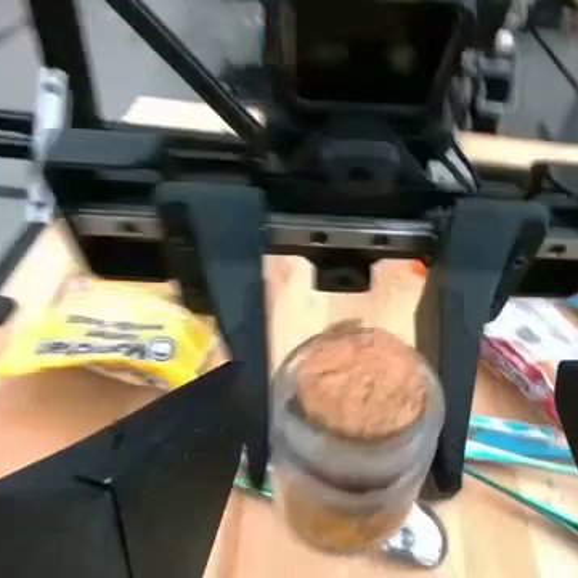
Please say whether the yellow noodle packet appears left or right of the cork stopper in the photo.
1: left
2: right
1
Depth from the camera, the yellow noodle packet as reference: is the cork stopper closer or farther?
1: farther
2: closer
2
